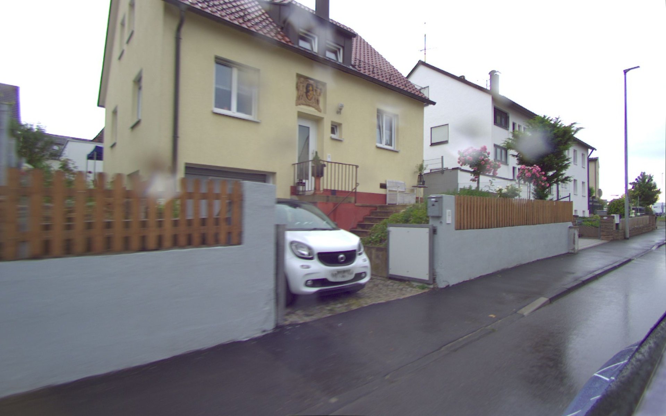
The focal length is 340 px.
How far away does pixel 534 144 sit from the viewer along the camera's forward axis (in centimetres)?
1107

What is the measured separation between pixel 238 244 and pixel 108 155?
12.4 m

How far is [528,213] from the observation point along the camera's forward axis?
29.1 ft

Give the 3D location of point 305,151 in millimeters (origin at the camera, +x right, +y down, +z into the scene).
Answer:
(-718, -1546, 10497)

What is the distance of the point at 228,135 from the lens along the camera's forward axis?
8553mm

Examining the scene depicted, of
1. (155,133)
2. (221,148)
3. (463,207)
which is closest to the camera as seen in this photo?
(463,207)

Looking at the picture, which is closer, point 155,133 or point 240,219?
point 240,219

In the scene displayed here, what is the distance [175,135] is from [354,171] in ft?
18.6

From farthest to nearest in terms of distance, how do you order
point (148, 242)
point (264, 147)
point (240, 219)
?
point (264, 147) → point (240, 219) → point (148, 242)

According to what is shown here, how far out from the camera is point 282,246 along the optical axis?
4.85 meters

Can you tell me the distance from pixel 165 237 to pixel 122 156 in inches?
368

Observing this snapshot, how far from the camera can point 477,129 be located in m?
21.1

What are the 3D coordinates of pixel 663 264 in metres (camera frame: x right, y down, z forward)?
(8.82, 1.53, 9.06)

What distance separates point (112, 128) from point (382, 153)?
10.2 metres

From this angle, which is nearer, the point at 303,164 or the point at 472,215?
the point at 472,215

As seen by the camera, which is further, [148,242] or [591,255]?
[591,255]

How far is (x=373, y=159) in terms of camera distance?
1190 centimetres

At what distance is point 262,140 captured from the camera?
918 cm

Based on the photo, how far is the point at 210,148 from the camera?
27.2 ft

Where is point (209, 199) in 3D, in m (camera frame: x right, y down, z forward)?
(-1.20, -0.04, 3.48)

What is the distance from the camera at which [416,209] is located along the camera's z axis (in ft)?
26.6

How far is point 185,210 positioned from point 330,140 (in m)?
7.77

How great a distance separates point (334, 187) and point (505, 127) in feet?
48.4
